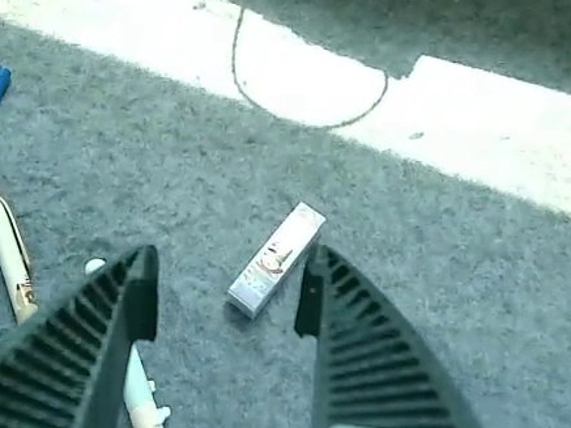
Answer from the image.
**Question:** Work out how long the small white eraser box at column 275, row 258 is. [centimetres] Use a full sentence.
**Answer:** Physically, the small white eraser box at column 275, row 258 is about 6.3 centimetres in length.

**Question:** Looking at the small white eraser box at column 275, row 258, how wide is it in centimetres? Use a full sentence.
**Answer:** Edge to edge, the small white eraser box at column 275, row 258 spans 1.7 centimetres.

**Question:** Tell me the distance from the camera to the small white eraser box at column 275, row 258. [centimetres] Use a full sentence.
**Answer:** From the lens, the small white eraser box at column 275, row 258 is about 27.8 centimetres away.

